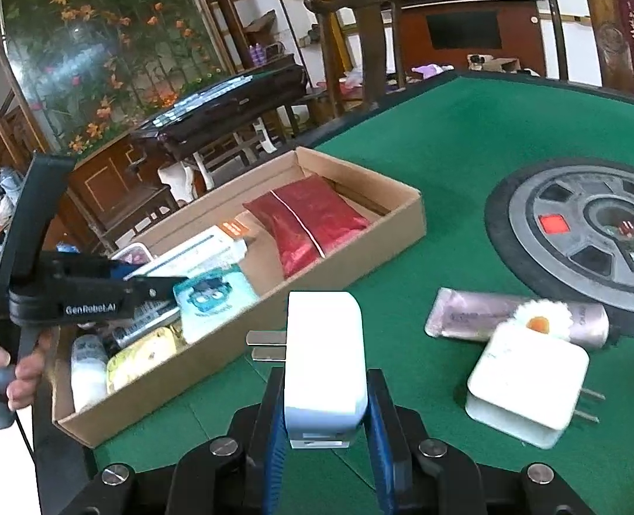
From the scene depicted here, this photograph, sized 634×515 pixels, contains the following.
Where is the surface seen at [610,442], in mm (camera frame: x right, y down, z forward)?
(136, 82, 107)

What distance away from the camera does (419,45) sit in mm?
2188

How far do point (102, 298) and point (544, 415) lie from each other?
24.1cm

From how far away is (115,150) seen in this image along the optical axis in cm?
250.5

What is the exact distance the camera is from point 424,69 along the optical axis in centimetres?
217.4

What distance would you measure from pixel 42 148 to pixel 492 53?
3298 millimetres

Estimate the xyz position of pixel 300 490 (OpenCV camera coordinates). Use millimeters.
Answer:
(-8, 110, 145)

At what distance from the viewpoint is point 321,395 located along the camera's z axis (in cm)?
9.7

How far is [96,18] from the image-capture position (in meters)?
2.083

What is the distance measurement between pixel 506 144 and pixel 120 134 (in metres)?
3.004

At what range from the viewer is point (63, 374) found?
214 mm

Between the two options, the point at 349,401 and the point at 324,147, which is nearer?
the point at 349,401

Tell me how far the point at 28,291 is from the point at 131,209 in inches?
65.28

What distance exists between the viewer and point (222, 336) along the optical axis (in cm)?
20.5

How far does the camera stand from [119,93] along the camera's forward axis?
2461 mm

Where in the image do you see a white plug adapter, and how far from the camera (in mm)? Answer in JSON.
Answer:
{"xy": [325, 355], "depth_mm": 106}

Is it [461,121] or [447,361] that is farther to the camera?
[461,121]

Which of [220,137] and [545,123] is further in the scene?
[220,137]
